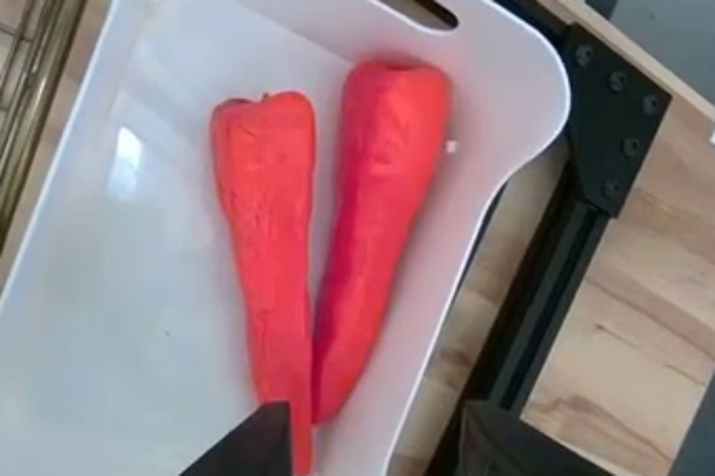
The left/right gap between the gripper fingers and the white tray at [160, 376] measures 70 mm to the left.
The approach-axis offset between the TCP and the white tray at [160, 376] is 146 mm.
